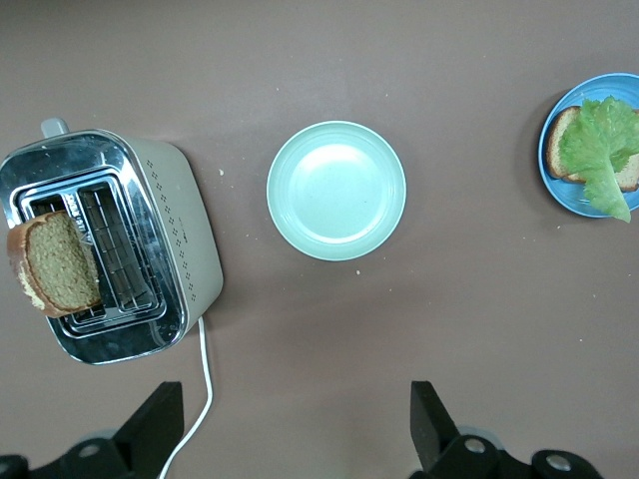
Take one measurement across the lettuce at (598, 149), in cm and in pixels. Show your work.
Actual span ~ 13.8 cm
Edges: (591, 205), (605, 99)
Span in the image = sqrt((605 - 591)**2 + (205 - 99)**2) = 107 px
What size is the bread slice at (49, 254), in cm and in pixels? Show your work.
Actual span ~ 10.1 cm
Edges: (33, 218), (74, 311)
Span in the image = sqrt((74 - 33)**2 + (311 - 218)**2) = 102 px
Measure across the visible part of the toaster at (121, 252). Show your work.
Actual span ~ 24.4 cm
Edges: (73, 132), (161, 349)
Span in the image = sqrt((161 - 73)**2 + (349 - 132)**2) = 234 px
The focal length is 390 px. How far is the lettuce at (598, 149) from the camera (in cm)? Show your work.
Depth = focal length * actual span / span in the image = 390 * 13.8 / 107 = 50.3 cm
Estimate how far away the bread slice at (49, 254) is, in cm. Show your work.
Depth = focal length * actual span / span in the image = 390 * 10.1 / 102 = 38.6 cm
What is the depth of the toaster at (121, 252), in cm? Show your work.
Depth = focal length * actual span / span in the image = 390 * 24.4 / 234 = 40.7 cm
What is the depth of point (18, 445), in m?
0.65
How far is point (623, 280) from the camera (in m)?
0.60
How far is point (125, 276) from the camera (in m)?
0.42
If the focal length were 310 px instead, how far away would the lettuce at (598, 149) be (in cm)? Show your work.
Depth = focal length * actual span / span in the image = 310 * 13.8 / 107 = 40.0 cm
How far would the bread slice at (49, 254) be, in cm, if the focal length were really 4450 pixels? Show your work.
Depth = focal length * actual span / span in the image = 4450 * 10.1 / 102 = 440.6 cm
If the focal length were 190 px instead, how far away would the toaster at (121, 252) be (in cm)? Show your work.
Depth = focal length * actual span / span in the image = 190 * 24.4 / 234 = 19.8 cm
